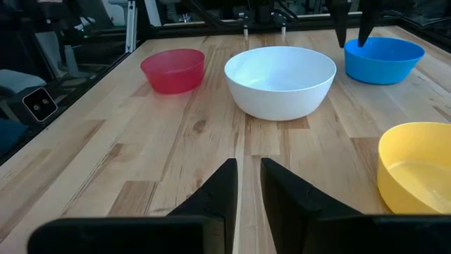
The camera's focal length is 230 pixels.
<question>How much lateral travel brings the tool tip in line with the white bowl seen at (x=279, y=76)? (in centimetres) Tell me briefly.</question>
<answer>Close to 8.2 centimetres to the right.</answer>
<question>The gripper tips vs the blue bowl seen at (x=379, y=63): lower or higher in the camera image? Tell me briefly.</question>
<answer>The gripper tips are lower in the camera image.</answer>
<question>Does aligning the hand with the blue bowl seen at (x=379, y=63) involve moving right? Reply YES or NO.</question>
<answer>YES</answer>
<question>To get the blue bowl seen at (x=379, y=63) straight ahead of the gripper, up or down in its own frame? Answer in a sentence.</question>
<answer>In the end effector's frame, the vertical direction toward the blue bowl seen at (x=379, y=63) is up.</answer>
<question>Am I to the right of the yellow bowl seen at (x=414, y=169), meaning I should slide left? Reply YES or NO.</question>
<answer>NO</answer>
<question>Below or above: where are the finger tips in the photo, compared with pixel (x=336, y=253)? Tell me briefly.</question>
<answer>In the photo, the finger tips are above pixel (x=336, y=253).</answer>
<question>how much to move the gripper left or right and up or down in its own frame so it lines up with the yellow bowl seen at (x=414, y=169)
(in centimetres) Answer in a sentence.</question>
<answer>Move the gripper 18.9 centimetres to the right and 7.1 centimetres down.</answer>
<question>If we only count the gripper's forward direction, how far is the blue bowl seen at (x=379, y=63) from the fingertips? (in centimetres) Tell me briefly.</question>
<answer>27.6 centimetres forward.</answer>
